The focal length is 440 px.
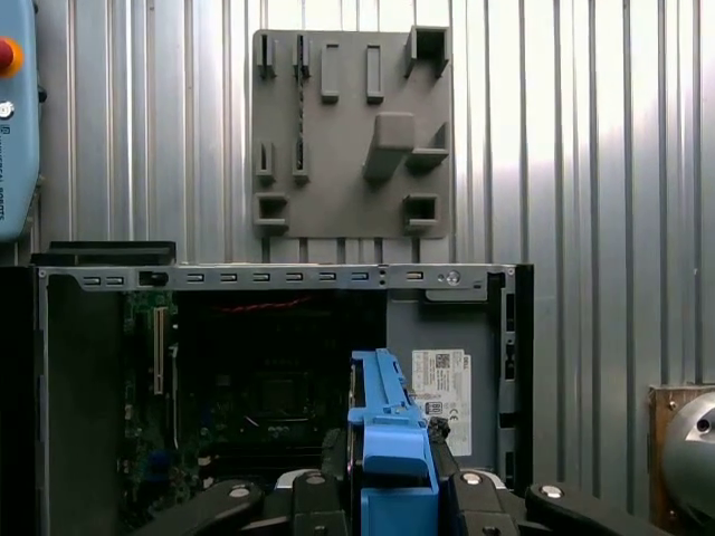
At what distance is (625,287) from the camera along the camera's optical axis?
0.482 meters

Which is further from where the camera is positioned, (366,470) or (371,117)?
(371,117)

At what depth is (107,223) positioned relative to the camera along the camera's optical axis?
0.456 m

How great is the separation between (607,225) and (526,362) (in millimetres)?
260

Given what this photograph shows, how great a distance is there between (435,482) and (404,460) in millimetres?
11

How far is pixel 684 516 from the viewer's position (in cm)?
47.2

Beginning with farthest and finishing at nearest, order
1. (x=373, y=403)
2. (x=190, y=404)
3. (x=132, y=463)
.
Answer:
(x=132, y=463)
(x=190, y=404)
(x=373, y=403)

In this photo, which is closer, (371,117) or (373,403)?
(373,403)

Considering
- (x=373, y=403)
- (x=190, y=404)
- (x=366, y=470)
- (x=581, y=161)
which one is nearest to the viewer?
(x=366, y=470)

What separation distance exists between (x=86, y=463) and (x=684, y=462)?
0.566m

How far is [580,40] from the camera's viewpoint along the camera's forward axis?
1.572 ft

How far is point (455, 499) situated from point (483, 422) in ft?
0.760

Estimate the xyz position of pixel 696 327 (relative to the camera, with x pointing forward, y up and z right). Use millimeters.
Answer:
(487, -61, 378)

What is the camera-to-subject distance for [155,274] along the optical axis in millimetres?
291

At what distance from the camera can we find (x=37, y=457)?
0.293 metres

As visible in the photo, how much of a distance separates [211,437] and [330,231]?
0.242 m

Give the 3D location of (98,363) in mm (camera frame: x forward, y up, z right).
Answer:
(394, -81, -233)

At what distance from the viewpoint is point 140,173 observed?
0.458 meters

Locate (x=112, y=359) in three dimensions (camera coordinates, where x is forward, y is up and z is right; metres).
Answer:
(0.426, -0.084, -0.239)

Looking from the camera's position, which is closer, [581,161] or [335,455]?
[335,455]

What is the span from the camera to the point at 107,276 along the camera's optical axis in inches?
11.44

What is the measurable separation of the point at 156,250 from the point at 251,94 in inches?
8.74

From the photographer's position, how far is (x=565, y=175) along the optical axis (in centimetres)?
47.8
